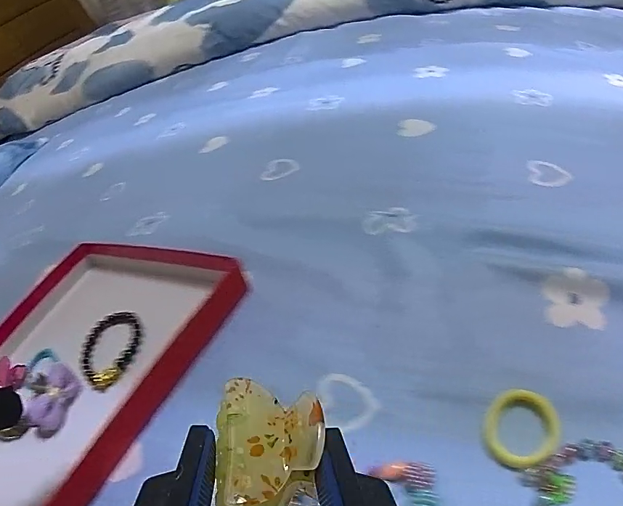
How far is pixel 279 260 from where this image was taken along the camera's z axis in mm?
328

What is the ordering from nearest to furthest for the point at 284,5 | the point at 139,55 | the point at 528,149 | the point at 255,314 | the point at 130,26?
1. the point at 255,314
2. the point at 528,149
3. the point at 284,5
4. the point at 139,55
5. the point at 130,26

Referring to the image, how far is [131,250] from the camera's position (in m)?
0.37

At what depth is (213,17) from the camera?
3.034 ft

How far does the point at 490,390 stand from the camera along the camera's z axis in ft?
0.67

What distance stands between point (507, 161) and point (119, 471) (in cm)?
36.7

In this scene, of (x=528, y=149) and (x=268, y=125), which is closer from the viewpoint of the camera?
(x=528, y=149)

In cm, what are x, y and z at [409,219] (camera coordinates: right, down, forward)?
(7.1, -2.5, 32.2)

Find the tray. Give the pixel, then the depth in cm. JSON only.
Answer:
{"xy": [201, 320], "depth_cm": 27.6}

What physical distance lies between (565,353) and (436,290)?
0.09 metres

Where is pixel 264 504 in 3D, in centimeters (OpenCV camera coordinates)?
(-1.2, 6.9, 10.9)

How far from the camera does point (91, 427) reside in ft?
0.82

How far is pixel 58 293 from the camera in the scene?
1.264 ft

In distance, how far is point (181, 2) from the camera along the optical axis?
108.4 centimetres

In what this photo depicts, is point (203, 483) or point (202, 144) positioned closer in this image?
point (203, 483)

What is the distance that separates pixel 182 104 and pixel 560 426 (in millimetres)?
742

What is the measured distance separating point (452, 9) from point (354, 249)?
741mm

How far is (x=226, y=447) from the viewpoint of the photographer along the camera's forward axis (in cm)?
12.0

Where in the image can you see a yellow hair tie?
(522, 429)
